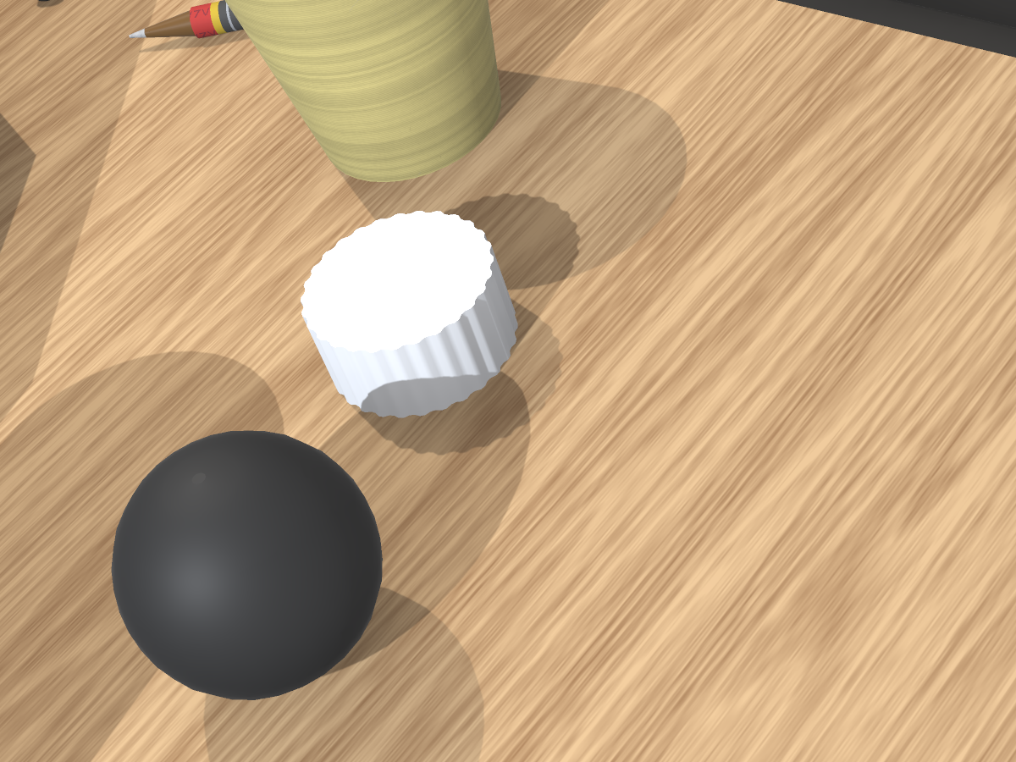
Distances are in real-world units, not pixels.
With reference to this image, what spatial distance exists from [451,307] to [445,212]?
69 millimetres

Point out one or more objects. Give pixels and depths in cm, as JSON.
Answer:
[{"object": "ball", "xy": [246, 565], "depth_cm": 36.3}]

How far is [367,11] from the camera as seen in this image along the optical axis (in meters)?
0.465

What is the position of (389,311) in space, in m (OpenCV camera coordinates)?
(-0.029, -0.017, 0.443)

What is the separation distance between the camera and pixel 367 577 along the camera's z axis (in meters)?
0.381

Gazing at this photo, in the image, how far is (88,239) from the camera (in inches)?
21.05

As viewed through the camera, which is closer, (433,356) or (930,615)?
(930,615)

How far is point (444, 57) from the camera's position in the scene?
0.488 metres

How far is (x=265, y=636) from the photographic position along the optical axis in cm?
36.7

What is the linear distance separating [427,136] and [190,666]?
0.610ft

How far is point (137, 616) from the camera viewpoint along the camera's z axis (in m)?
0.373

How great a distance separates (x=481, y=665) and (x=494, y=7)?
0.243m

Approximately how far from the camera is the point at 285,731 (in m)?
0.395

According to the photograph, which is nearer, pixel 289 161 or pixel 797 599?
pixel 797 599

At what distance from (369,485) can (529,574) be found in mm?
52

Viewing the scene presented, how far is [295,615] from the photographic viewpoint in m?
0.367

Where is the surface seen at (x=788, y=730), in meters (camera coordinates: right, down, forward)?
(0.055, 0.069, 0.363)
